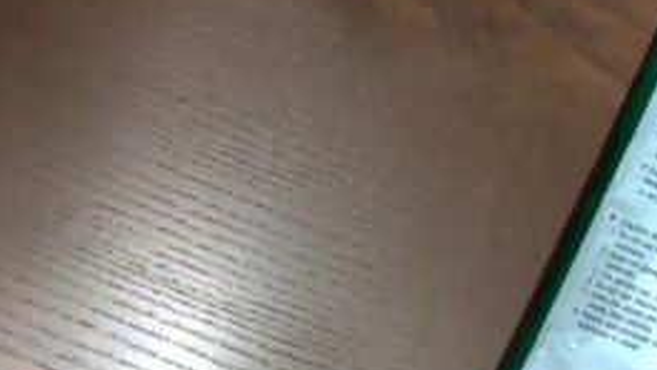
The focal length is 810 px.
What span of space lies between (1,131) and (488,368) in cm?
16.7

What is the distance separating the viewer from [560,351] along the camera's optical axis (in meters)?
0.253

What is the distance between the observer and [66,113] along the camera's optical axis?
0.253m

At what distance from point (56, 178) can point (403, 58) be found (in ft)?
0.363

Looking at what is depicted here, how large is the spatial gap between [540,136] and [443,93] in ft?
0.111

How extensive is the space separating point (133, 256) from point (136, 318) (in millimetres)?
20

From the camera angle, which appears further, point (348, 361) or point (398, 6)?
point (348, 361)

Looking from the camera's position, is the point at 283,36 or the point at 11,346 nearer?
the point at 283,36

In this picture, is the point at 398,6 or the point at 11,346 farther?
the point at 11,346

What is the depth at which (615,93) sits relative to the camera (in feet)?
0.811

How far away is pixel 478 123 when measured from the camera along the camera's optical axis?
0.821 ft

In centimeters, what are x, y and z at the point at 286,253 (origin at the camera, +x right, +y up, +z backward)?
(-1.2, -2.1, -25.9)

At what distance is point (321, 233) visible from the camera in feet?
0.846

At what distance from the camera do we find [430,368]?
10.46 inches

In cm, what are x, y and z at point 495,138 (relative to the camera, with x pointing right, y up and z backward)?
(5.3, 1.5, -25.1)

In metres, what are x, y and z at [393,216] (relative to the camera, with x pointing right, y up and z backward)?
(0.021, -0.010, -0.256)

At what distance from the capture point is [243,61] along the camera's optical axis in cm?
24.8

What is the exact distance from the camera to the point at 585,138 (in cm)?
25.0

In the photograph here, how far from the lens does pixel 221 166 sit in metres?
0.255

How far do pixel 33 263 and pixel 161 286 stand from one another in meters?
0.038

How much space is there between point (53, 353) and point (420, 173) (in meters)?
0.127
